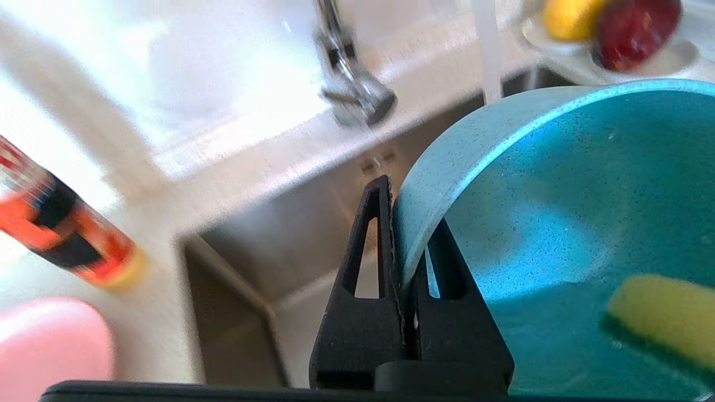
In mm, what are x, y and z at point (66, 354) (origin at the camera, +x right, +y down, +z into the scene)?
(-253, 127, 312)

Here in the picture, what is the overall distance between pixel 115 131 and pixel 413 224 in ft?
1.377

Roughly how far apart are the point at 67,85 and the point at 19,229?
6.51 inches

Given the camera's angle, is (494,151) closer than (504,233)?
Yes

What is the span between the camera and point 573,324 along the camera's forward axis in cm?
14.7

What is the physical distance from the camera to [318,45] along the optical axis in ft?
1.287

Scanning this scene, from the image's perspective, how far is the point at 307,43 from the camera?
0.421m

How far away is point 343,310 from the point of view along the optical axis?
8.3 cm

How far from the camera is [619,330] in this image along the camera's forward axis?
0.450ft

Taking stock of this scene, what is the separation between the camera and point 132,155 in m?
0.416

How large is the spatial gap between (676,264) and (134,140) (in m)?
0.473

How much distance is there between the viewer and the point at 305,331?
0.522 m

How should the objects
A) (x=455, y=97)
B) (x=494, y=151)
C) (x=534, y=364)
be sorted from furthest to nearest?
1. (x=455, y=97)
2. (x=534, y=364)
3. (x=494, y=151)

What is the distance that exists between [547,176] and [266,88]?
36.6cm

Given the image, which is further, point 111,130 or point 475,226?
point 111,130

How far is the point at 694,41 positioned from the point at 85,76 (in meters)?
0.645

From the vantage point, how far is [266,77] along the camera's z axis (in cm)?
42.6

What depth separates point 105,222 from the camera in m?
0.321

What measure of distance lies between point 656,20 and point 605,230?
0.352 meters

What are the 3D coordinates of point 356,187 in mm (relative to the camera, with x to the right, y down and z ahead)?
(1, -28, 460)

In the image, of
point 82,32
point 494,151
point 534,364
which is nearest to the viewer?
point 494,151

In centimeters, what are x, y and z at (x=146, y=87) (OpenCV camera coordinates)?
(-22.4, -13.1, 38.1)

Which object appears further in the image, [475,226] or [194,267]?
[194,267]
